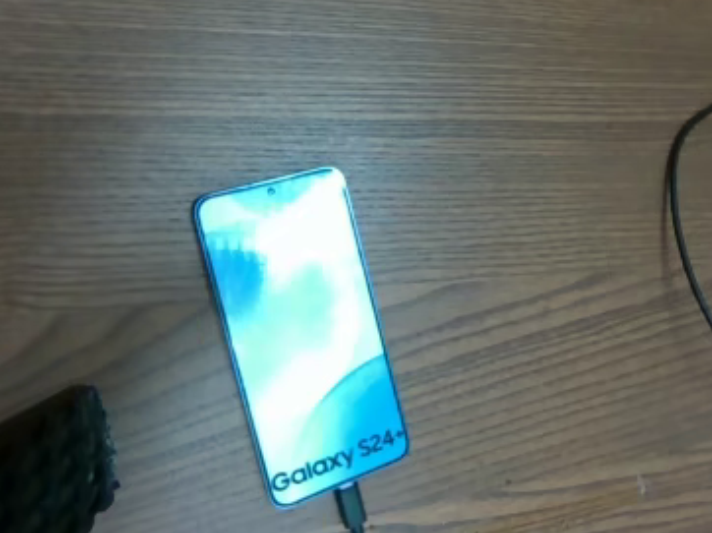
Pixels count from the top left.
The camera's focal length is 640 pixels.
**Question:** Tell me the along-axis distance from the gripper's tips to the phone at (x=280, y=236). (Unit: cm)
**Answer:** roughly 20.3cm

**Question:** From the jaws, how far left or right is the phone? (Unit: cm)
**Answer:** left by 6.8cm

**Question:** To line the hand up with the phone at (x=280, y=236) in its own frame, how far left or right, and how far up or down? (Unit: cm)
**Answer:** left by 6.8cm, down by 8.5cm

